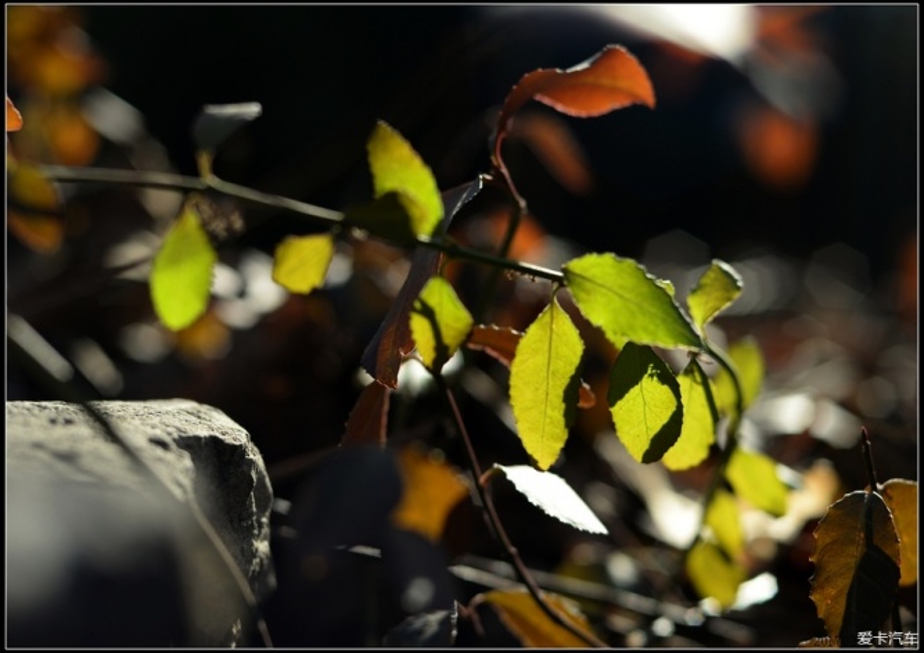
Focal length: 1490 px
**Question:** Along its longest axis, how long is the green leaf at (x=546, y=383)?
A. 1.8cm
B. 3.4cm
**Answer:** B.

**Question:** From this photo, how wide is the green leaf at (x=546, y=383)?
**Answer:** 1.3cm

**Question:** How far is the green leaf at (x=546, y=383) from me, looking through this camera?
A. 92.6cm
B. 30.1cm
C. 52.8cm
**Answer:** B.

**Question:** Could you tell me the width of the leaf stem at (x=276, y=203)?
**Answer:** 0.2cm

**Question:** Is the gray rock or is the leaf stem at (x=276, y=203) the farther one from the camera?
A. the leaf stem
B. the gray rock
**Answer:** A.

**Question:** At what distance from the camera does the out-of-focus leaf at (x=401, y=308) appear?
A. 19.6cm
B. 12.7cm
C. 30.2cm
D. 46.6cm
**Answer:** C.

